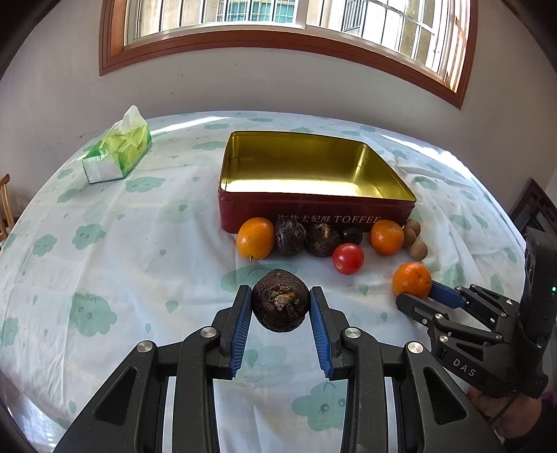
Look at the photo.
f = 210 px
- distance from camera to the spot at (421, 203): 310 millimetres
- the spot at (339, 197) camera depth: 206 millimetres
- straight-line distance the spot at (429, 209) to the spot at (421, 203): 18 millimetres
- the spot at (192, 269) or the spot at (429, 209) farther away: The spot at (429, 209)
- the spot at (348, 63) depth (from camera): 535 millimetres
